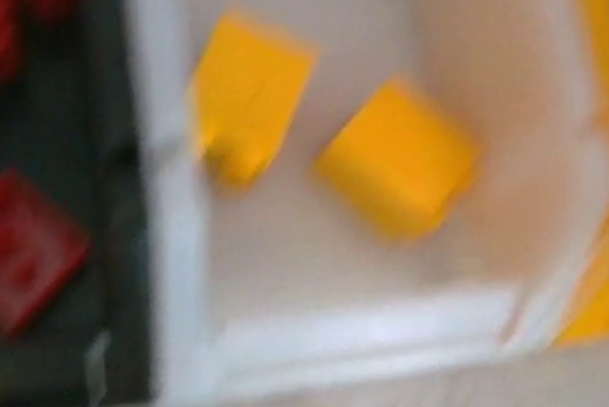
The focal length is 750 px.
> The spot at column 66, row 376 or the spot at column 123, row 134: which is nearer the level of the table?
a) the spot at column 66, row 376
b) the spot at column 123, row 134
a
